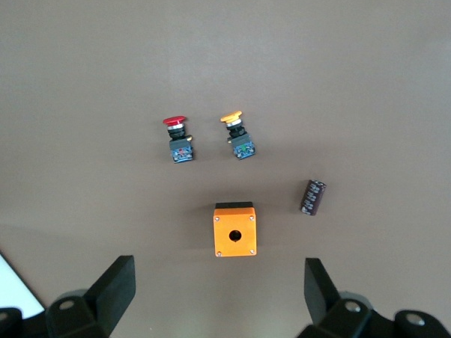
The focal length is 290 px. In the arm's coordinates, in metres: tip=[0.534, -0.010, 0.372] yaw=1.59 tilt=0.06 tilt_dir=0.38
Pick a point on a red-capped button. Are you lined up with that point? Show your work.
Red-capped button: at (175, 120)
Spot straight below the gripper: (228, 156)
Gap right in the picture ~ -0.088 m
Gap up in the picture ~ 0.068 m
Picture right, in the arm's axes = (cos(yaw), sin(yaw)) = (cos(1.59), sin(1.59)) = (-0.019, 1.000)
Picture up, in the arm's axes = (-sin(yaw), cos(yaw)) = (-1.000, -0.019)
Move = gap right * picture right + gap up * picture up = -0.088 * (-0.019, 1.000) + 0.068 * (-1.000, -0.019) = (-0.066, -0.089) m
Goal = tip + move = (0.534, -0.010) + (-0.066, -0.089) = (0.468, -0.099) m
Length of the move = sqrt((-0.066)**2 + (-0.089)**2) = 0.111 m
Lined up (within 0.02 m)? 0.111 >= 0.02, so no
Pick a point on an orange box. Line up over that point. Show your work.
Orange box: at (234, 217)
Spot straight below the gripper: (228, 156)
Gap right in the picture ~ 0.008 m
Gap up in the picture ~ -0.098 m
Picture right, in the arm's axes = (cos(yaw), sin(yaw)) = (cos(1.59), sin(1.59)) = (-0.019, 1.000)
Picture up, in the arm's axes = (-sin(yaw), cos(yaw)) = (-1.000, -0.019)
Move = gap right * picture right + gap up * picture up = 0.008 * (-0.019, 1.000) + (-0.098) * (-1.000, -0.019) = (0.098, 0.010) m
Goal = tip + move = (0.534, -0.010) + (0.098, 0.010) = (0.632, 0.000) m
Length of the move = sqrt(0.098**2 + 0.010**2) = 0.099 m
Lined up to begin with (within 0.02 m)? 0.099 >= 0.02, so no
